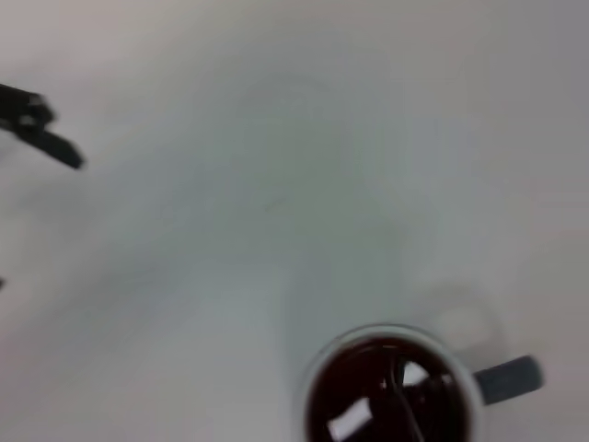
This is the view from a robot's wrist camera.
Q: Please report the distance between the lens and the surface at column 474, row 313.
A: 330 millimeters
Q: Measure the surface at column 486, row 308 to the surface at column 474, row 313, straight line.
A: 7 millimeters
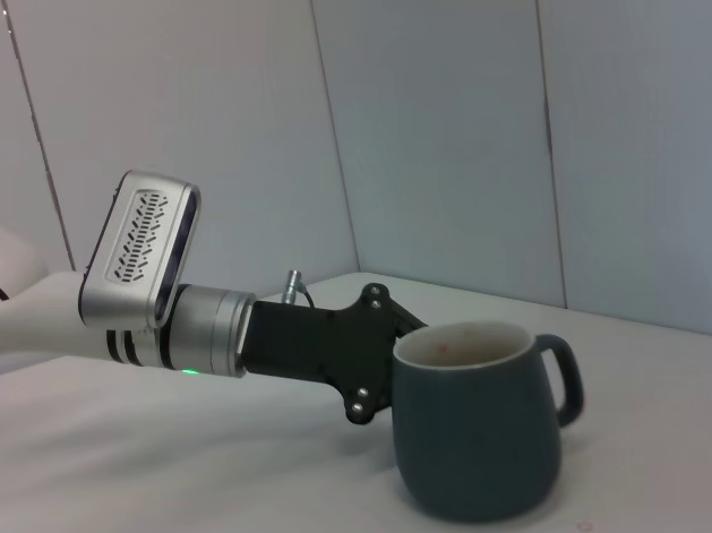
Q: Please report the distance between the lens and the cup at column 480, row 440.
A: 352 millimeters
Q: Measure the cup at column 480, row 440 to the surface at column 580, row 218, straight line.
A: 359 millimeters
